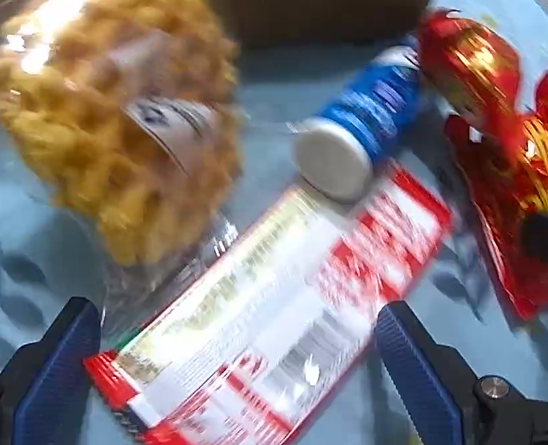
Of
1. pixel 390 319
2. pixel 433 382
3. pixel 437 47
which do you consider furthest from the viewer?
pixel 437 47

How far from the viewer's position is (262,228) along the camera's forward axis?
12.9cm

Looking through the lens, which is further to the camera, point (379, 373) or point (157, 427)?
point (379, 373)

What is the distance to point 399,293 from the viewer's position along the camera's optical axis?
0.133 m

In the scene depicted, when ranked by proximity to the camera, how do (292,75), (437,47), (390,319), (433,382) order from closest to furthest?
(433,382)
(390,319)
(437,47)
(292,75)

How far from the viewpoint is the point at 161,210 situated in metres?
0.099

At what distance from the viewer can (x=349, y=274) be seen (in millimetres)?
130

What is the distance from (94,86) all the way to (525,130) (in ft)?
0.484

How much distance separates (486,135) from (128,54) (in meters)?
0.127

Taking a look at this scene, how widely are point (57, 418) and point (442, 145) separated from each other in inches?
7.16

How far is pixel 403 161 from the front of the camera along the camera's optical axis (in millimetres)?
167

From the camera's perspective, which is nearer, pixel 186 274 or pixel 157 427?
pixel 157 427

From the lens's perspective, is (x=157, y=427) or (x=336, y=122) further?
(x=336, y=122)

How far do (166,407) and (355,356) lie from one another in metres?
0.059

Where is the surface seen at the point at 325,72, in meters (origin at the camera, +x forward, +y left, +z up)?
(0.185, -0.025, 0.070)

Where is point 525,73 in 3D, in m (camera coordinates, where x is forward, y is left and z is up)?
(0.238, -0.182, 0.100)

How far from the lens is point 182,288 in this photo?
0.387 ft

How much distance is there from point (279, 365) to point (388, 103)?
93 millimetres

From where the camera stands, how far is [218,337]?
4.43 inches

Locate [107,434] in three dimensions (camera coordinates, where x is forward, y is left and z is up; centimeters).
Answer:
(9.9, 4.5, -6.2)

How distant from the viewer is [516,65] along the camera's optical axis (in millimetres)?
131

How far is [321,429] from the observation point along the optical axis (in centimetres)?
11.3

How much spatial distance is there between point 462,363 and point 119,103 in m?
0.099
